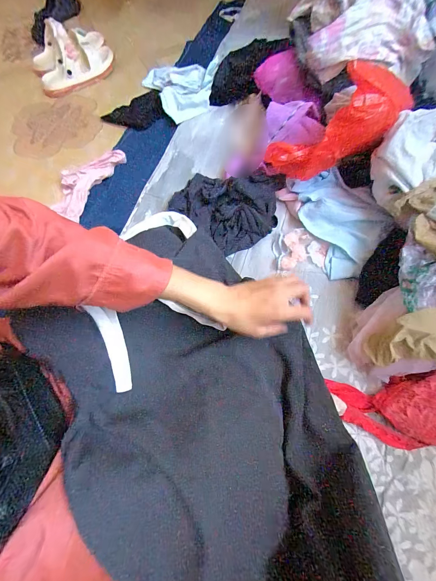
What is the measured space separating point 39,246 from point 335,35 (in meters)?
0.637

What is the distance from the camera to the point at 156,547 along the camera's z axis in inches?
11.89

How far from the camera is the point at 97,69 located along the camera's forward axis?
0.975 m

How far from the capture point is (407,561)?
37.6 centimetres

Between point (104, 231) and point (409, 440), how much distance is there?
1.838ft

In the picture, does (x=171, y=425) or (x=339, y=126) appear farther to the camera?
(x=339, y=126)

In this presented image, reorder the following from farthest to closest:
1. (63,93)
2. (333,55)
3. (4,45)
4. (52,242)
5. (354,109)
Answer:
1. (4,45)
2. (63,93)
3. (333,55)
4. (354,109)
5. (52,242)

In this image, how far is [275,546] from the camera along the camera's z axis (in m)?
0.302

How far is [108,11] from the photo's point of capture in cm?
144.1

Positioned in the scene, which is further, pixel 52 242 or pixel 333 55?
pixel 333 55

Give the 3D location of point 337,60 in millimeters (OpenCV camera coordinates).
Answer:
(238, -460, 526)

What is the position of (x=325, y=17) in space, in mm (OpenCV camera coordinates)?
(232, -588, 567)

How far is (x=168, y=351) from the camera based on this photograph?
414 mm

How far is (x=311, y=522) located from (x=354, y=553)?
0.048 metres

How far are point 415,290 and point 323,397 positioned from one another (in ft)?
0.716

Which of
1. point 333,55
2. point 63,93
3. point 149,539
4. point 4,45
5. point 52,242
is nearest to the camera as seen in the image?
point 52,242

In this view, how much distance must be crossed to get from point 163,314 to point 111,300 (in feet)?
0.363

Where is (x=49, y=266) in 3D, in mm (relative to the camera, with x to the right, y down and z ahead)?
(-170, -24, 266)

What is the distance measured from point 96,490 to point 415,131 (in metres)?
0.747

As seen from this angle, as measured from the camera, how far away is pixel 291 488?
346 mm

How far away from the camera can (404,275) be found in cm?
41.6

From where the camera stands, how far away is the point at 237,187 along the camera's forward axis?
1.990 ft

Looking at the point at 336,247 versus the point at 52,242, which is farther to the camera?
the point at 336,247
